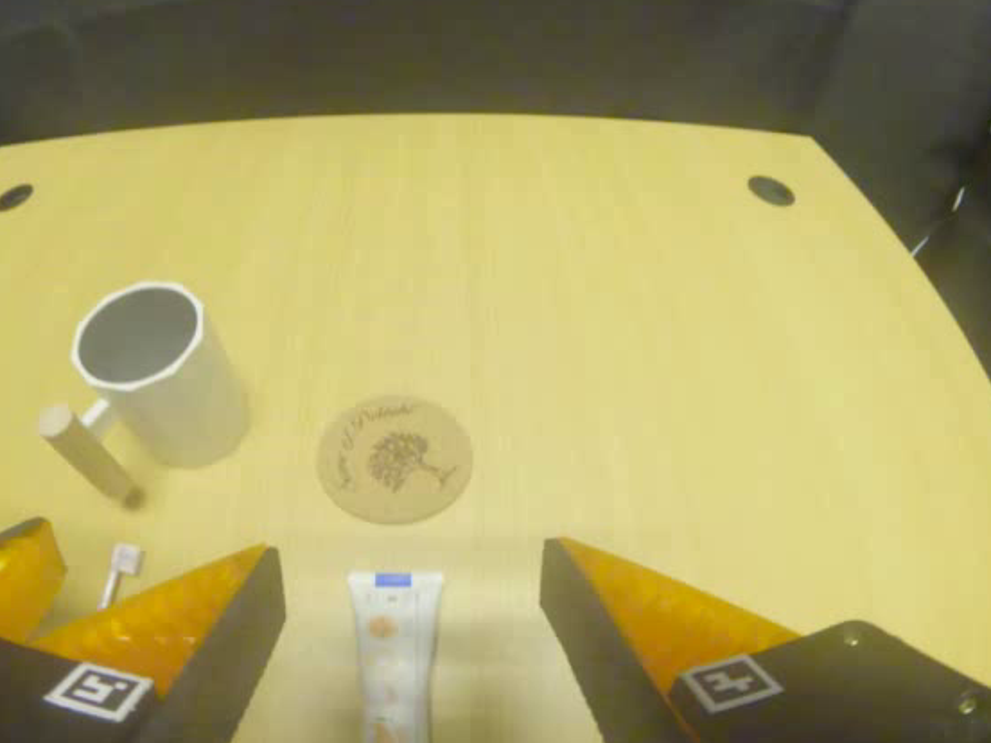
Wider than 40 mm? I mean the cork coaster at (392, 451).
yes

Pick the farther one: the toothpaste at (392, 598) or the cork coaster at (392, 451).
Checking the toothpaste at (392, 598) against the cork coaster at (392, 451), the farther from the camera turns out to be the cork coaster.

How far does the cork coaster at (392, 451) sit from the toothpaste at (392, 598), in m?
The Euclidean distance from the toothpaste at (392, 598) to the cork coaster at (392, 451) measures 0.103 m.

